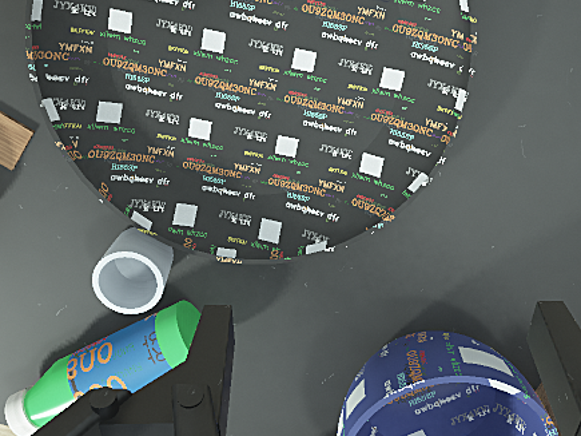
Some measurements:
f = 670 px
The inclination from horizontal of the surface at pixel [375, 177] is 26°.
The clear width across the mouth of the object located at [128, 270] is 3.4 cm.
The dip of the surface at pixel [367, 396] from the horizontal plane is 88°.
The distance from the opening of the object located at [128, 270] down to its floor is 3.1 cm.
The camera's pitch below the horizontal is 67°.
